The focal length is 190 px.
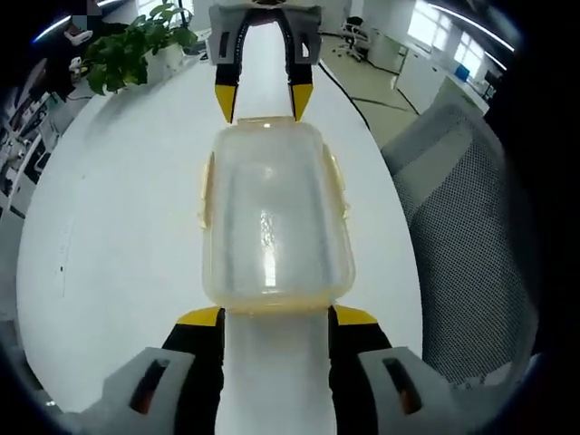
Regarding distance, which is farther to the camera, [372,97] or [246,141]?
[372,97]

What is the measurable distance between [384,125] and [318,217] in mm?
1946

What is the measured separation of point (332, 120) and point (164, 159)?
0.288 m

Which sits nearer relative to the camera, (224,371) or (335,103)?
(224,371)

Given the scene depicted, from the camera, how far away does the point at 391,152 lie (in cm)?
26.5

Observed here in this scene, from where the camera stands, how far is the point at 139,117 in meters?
0.308

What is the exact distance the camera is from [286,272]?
170mm

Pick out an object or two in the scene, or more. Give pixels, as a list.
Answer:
- mesh-backed chair (462,236)
- potted plant (121,50)
- clear plastic food container (273,212)
- white table (117,227)

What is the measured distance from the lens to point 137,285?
6.83 inches

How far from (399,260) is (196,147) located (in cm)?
32.6

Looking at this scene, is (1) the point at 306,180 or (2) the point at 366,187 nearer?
(1) the point at 306,180

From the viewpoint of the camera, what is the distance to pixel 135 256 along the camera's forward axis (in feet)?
0.615

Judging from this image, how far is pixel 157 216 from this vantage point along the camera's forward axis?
211 mm

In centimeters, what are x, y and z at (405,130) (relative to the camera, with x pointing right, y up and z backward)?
(18.7, 13.8, -23.3)

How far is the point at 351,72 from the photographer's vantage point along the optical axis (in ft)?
6.901

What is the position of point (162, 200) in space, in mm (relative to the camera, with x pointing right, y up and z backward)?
(-166, 25, -221)

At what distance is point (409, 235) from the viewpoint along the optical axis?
215mm

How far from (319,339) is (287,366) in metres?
0.044
